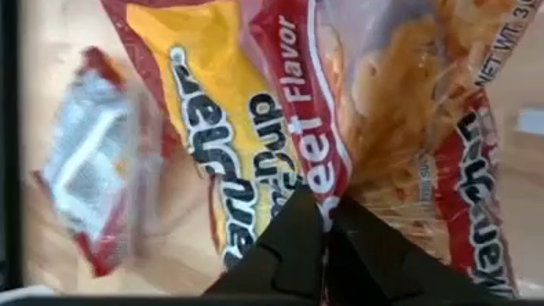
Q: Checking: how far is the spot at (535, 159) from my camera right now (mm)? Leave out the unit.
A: 174
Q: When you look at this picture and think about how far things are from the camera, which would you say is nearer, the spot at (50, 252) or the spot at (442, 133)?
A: spot at (442, 133)
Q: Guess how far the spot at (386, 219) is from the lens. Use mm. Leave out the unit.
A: 100
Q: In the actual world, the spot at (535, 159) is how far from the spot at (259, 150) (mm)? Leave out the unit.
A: 129
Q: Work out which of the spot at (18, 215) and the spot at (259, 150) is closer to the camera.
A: spot at (259, 150)
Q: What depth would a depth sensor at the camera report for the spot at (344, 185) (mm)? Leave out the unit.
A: 88
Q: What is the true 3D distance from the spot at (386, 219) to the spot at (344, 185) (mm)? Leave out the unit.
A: 18
